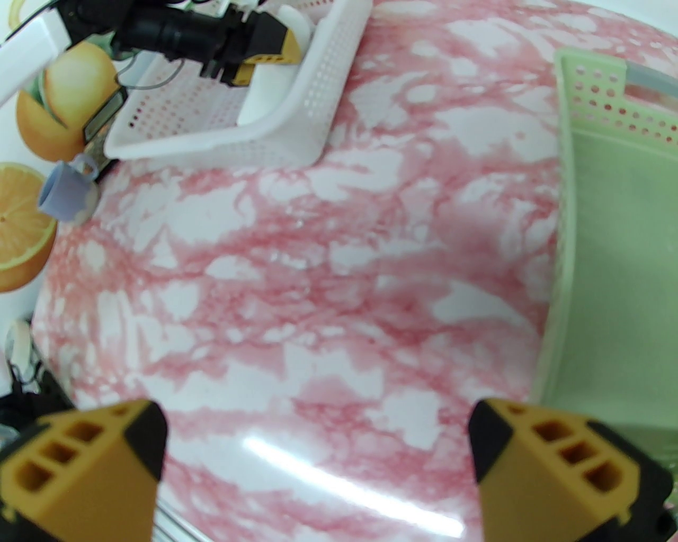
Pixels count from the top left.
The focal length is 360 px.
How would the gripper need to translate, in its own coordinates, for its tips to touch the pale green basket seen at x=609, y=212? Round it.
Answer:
Right 22 centimeters / up 3 centimeters / forward 12 centimeters.
